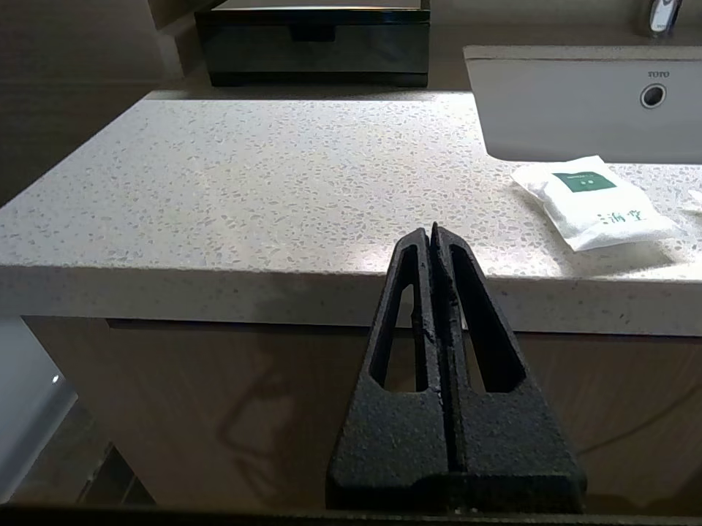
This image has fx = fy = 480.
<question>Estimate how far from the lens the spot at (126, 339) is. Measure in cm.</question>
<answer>29.8</answer>
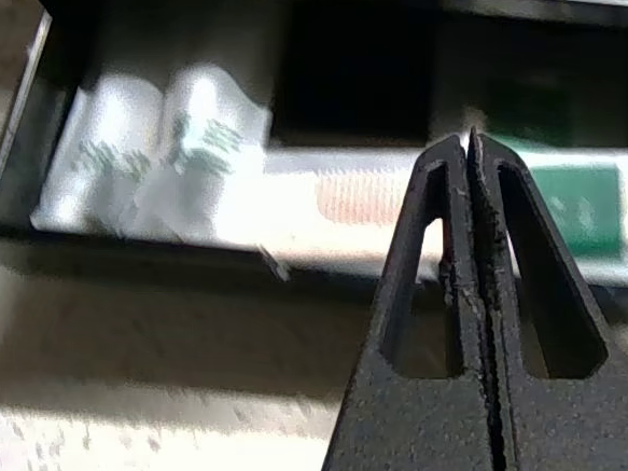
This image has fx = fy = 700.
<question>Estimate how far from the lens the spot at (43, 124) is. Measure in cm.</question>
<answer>22.3</answer>
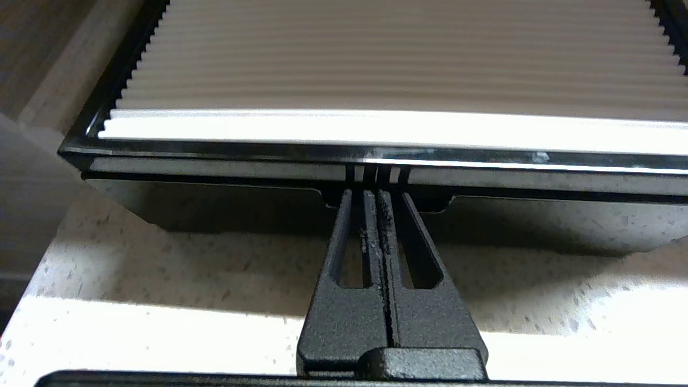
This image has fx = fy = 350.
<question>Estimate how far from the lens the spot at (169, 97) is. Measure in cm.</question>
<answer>12.4</answer>
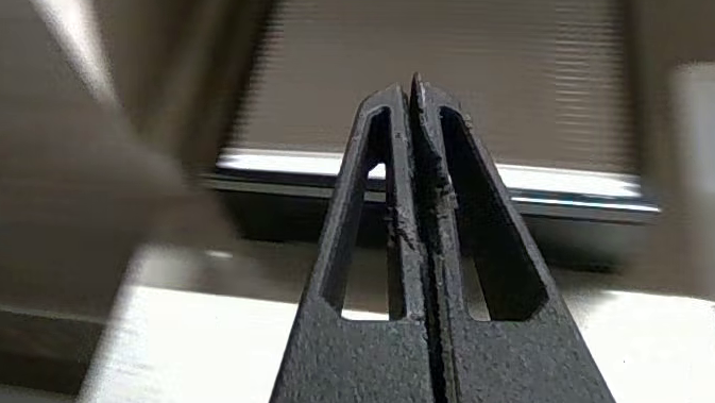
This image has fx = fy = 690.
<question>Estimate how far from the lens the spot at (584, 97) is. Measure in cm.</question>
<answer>35.4</answer>
